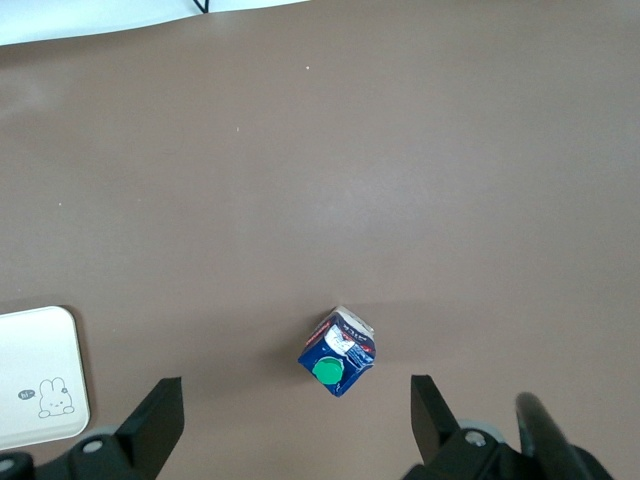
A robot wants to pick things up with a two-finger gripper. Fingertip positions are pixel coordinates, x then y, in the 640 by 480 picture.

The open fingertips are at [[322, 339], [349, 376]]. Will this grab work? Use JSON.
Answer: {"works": false, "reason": "too_narrow"}

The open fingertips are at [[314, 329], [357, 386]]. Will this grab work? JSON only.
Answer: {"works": true}

